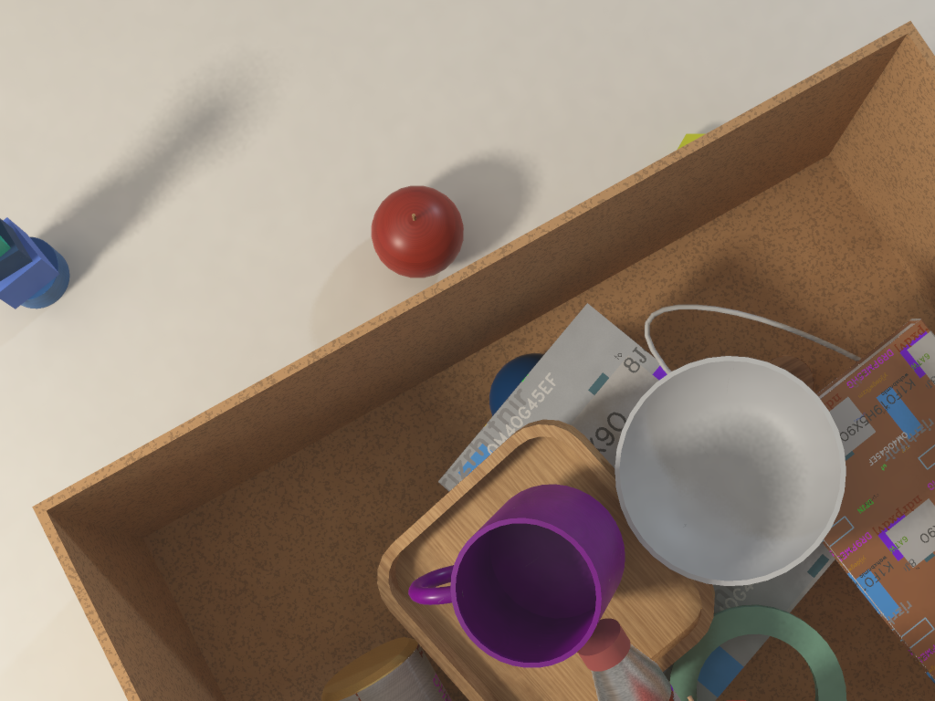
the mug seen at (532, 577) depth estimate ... 867 mm.
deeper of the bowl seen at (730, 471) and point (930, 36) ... Point (930, 36).
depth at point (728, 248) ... 1052 mm.
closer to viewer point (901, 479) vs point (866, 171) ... Point (901, 479).
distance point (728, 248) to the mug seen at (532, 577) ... 325 mm.
